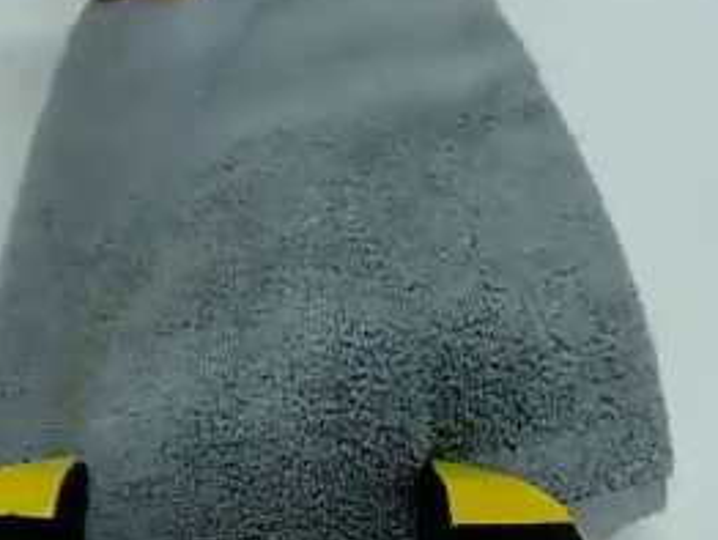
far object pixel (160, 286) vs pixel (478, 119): Pixel (478, 119)
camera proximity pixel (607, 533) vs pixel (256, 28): Pixel (607, 533)
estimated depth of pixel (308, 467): 0.104m
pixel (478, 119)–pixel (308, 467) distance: 0.101m
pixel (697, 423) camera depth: 0.137m
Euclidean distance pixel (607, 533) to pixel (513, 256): 0.070m
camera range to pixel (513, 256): 0.127m
